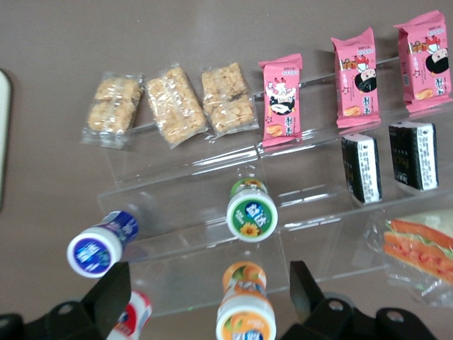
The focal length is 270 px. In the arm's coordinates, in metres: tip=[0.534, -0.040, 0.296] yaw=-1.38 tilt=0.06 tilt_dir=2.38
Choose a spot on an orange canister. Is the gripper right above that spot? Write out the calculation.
Orange canister: pixel (244, 316)
Spot straight below the gripper: (233, 173)
Offset right in the image ≈ 0.017 m
Offset up in the image ≈ -0.091 m
Image right, in the arm's axes = (cos(yaw), sin(yaw)) = (cos(-1.38), sin(-1.38)) = (0.190, -0.982)
Image up, in the arm's axes = (-sin(yaw), cos(yaw)) = (0.982, 0.190)
Move = offset right × image right + offset up × image up = 0.017 × (0.190, -0.982) + (-0.091) × (0.982, 0.190) = (-0.086, -0.034) m
Target = tip + move = (0.534, -0.040) + (-0.086, -0.034) = (0.448, -0.074) m
Distance to move = √((-0.086)² + (-0.034)²) = 0.092 m
Lined up (within 0.02 m)? 0.092 ≥ 0.02, so no
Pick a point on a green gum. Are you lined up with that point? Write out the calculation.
Green gum: pixel (250, 213)
Spot straight below the gripper: (233, 173)
Offset right in the image ≈ 0.023 m
Offset up in the image ≈ -0.016 m
Image right, in the arm's axes = (cos(yaw), sin(yaw)) = (cos(-1.38), sin(-1.38)) = (0.190, -0.982)
Image up, in the arm's axes = (-sin(yaw), cos(yaw)) = (0.982, 0.190)
Move = offset right × image right + offset up × image up = 0.023 × (0.190, -0.982) + (-0.016) × (0.982, 0.190) = (-0.011, -0.026) m
Target = tip + move = (0.534, -0.040) + (-0.011, -0.026) = (0.523, -0.066) m
Distance to move = √((-0.011)² + (-0.026)²) = 0.028 m
Lined up (within 0.02 m)? 0.028 ≥ 0.02, so no
